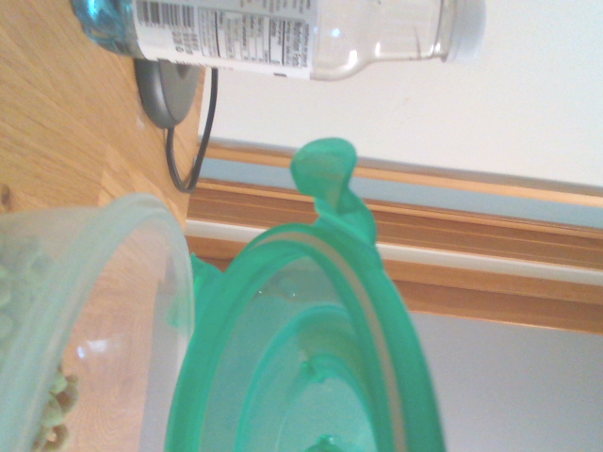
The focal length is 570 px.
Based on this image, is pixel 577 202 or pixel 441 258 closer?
pixel 577 202

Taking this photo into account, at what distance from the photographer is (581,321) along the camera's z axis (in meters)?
1.787

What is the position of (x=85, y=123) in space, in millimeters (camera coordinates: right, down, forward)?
(-117, -52, 308)

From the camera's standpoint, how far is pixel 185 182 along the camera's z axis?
54.5 cm

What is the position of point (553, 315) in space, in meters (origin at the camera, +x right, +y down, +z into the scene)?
(0.777, 0.295, 1.791)

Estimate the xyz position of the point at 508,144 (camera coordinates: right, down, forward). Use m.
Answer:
(0.309, -0.116, 0.866)

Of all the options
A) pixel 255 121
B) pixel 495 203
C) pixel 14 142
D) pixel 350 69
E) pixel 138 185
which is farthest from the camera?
pixel 495 203

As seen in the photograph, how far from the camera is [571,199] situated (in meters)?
0.993

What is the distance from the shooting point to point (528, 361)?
173.6cm

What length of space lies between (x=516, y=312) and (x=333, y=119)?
1216 mm

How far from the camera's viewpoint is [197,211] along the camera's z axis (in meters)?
1.663

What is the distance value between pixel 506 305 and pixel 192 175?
1.475 meters

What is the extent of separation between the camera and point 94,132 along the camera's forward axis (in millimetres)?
322

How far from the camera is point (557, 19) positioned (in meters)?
0.629

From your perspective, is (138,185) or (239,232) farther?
(239,232)

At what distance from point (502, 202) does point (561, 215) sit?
0.189m

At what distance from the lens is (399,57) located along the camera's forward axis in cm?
29.5

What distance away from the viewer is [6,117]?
23.5 centimetres

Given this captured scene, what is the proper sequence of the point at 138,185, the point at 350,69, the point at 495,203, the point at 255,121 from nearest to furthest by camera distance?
the point at 350,69 → the point at 138,185 → the point at 255,121 → the point at 495,203

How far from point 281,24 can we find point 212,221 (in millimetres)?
1416

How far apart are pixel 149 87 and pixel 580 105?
613 mm

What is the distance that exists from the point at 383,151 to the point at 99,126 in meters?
0.637

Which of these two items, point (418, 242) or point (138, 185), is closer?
point (138, 185)
